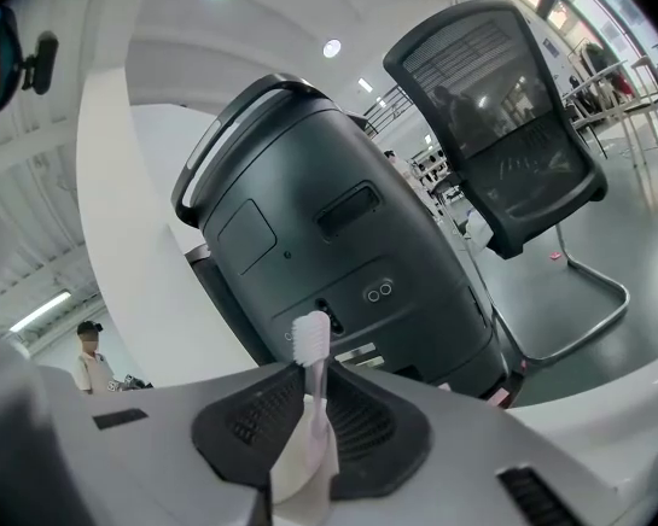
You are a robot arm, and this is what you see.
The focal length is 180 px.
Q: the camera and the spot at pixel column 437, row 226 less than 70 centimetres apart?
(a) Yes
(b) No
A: a
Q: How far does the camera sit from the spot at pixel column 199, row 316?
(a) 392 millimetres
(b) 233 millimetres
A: a
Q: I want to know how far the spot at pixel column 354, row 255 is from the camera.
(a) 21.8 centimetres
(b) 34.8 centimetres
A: b
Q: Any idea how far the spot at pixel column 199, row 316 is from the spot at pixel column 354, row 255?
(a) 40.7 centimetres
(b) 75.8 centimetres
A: a
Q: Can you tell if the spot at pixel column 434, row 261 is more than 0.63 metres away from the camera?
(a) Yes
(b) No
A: b
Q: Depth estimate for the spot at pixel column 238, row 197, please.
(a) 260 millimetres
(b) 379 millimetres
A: b
